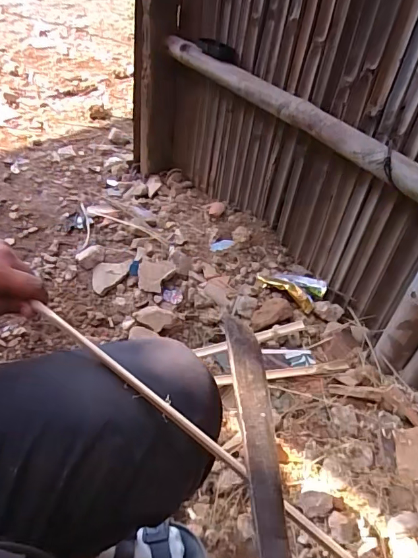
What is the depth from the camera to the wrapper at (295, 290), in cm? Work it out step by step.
Opposite edges: (257, 274), (312, 310)
Actual size across the line of sight: about 16.3 cm
Size in the image = sqrt((312 - 257)^2 + (310 - 274)^2) = 66 px
Focal length: about 430 px
Distance = focal length * actual size / size in the image = 430 * 16.3 / 66 = 106.2 cm
